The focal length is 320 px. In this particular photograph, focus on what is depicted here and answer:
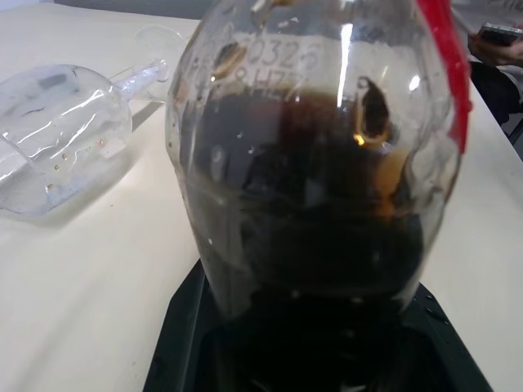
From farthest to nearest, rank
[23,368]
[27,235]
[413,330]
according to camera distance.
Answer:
[27,235] > [23,368] > [413,330]

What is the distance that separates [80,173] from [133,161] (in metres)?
0.051

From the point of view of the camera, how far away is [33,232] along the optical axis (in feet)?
0.583

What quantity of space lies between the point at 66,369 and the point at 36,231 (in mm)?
87

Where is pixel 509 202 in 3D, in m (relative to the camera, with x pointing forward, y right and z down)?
(0.210, 0.163, 0.004)

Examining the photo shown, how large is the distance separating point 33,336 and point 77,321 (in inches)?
0.66

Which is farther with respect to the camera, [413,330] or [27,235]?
[27,235]

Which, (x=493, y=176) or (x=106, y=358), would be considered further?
(x=493, y=176)

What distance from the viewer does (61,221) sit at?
7.28 inches

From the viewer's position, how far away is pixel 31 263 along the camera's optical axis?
0.162 meters

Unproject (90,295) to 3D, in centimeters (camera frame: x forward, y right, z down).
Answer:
(15.0, -8.0, 4.7)

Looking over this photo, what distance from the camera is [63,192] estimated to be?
170mm

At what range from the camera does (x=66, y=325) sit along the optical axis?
0.454 feet

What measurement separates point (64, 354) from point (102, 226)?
7.2cm

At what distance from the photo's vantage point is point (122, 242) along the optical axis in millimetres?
175

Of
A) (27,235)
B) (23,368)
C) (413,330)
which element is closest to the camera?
(413,330)

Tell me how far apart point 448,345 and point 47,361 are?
0.143 m

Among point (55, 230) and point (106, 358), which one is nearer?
point (106, 358)

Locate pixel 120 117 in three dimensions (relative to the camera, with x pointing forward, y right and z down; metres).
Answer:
(0.195, -0.086, -0.048)

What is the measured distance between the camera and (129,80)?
21.8cm

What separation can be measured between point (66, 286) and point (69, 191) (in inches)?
2.02

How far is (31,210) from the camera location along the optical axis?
0.166 m

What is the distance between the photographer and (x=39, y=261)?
0.536 ft
